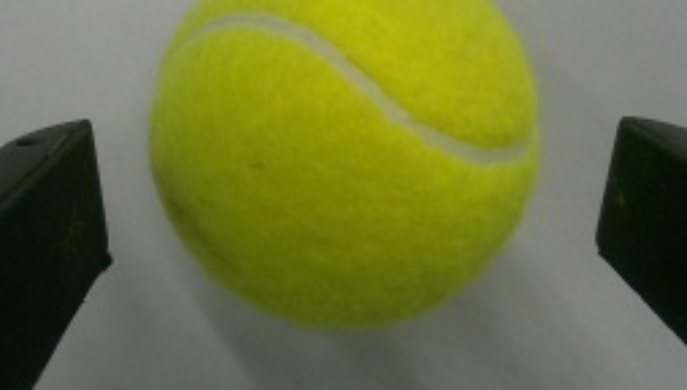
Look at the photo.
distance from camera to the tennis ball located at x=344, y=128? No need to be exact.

0.07m

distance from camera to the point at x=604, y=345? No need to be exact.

0.14m

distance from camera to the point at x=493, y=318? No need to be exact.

0.14m

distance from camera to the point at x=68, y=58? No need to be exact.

0.14m

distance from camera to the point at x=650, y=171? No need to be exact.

0.09m

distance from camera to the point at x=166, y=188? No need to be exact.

0.09m

